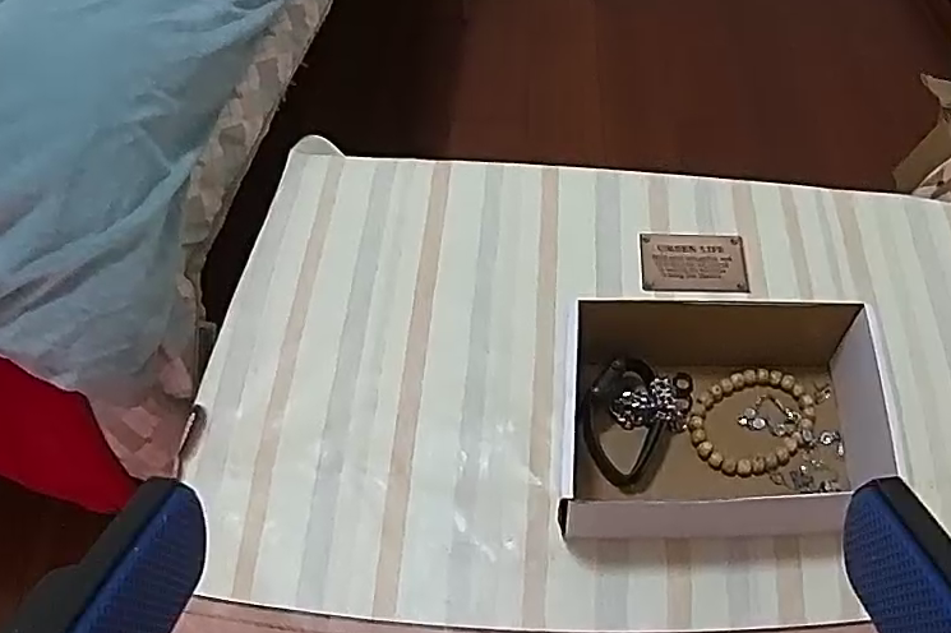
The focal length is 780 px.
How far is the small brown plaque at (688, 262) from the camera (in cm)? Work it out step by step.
Real size: about 7.4 cm
Edges: (642, 262), (744, 264)
Size in pixels = sqrt((744 - 642)^2 + (264 - 262)^2) = 102 px
Distance from the camera = focal length * real size / size in pixels = 780 * 7.4 / 102 = 56.6 cm
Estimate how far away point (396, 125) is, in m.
1.283
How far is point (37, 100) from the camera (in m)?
0.458
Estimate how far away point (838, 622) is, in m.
0.382
